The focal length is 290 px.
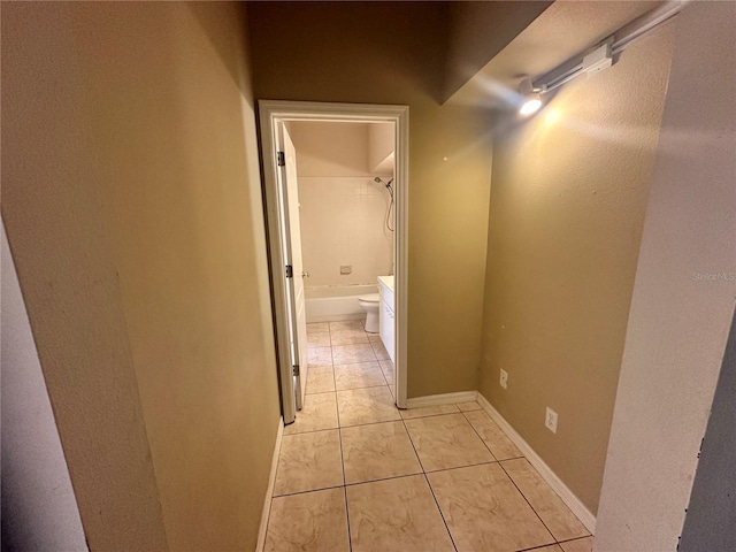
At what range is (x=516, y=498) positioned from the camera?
4.79 feet

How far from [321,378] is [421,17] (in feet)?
8.55

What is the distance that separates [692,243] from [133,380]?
3.35ft

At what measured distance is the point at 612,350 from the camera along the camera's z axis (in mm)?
1179

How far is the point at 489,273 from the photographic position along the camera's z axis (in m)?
1.99

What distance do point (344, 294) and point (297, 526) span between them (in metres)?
2.83

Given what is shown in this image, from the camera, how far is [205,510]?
73 cm

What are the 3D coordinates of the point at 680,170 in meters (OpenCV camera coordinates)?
(0.61, -0.21, 0.58)

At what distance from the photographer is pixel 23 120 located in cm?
33

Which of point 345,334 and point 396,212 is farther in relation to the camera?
point 345,334

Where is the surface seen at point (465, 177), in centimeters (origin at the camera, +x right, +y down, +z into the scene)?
(62, -62, 186)

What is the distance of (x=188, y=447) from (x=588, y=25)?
1.77 meters

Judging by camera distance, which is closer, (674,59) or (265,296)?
(674,59)

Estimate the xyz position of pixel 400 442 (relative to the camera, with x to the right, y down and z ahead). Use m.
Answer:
(0.20, 1.03, 1.83)

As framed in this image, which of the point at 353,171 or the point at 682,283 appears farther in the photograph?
the point at 353,171

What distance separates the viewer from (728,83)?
50 centimetres

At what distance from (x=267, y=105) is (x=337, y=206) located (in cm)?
226

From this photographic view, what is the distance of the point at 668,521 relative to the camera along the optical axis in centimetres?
61

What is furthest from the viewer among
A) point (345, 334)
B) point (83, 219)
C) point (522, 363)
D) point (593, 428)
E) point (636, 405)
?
point (345, 334)

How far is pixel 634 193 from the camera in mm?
1061

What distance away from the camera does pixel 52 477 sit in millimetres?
377

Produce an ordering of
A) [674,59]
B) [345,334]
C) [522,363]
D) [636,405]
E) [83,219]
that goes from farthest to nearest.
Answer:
[345,334], [522,363], [636,405], [674,59], [83,219]

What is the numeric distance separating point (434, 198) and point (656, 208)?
1290mm
